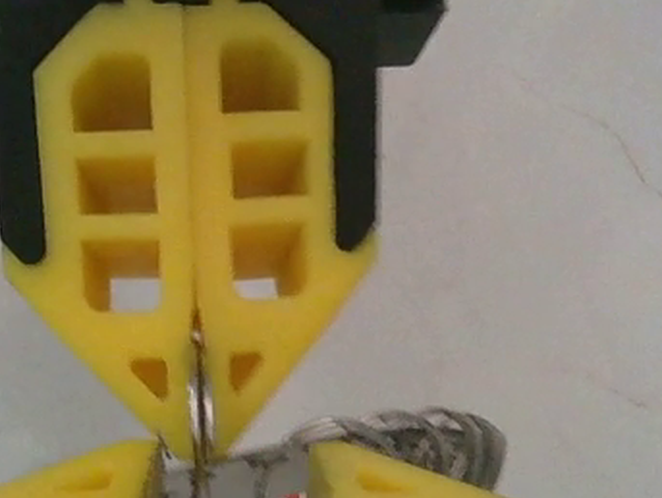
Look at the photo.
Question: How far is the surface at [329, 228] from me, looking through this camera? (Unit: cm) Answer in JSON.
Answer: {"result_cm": 10.2}

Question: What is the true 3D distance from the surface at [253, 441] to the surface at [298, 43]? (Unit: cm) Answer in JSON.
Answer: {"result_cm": 18.8}

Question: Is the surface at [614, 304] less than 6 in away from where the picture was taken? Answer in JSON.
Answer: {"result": false}

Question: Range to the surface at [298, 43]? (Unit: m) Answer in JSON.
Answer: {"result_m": 0.098}

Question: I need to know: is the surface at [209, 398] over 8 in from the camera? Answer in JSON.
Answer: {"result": false}

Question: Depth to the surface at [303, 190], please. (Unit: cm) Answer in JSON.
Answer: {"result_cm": 10.3}

